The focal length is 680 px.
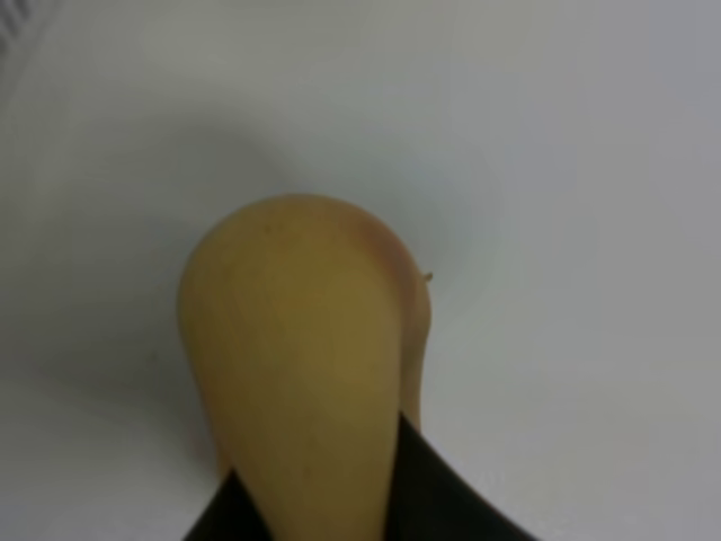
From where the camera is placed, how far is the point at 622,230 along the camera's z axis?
0.189m

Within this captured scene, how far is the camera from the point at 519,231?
0.607 feet

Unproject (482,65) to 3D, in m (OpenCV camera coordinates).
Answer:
(0.033, -0.055, 0.180)

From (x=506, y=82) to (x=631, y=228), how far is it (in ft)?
0.174

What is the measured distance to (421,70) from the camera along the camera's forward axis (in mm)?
178

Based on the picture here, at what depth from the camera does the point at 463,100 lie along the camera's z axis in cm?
17.9

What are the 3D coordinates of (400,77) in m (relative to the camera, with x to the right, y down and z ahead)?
(0.011, -0.051, 0.177)

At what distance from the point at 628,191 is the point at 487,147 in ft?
0.137

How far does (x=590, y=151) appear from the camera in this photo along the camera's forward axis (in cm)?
18.6

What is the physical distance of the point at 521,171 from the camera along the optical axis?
0.182 m

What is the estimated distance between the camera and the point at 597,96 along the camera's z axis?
187 millimetres

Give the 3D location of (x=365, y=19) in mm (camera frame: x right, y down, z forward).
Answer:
(2, -66, 177)

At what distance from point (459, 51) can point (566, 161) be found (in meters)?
0.041

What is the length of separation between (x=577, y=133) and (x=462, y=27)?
4.2 centimetres

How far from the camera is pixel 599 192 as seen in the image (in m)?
0.186

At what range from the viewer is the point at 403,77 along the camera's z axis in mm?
177
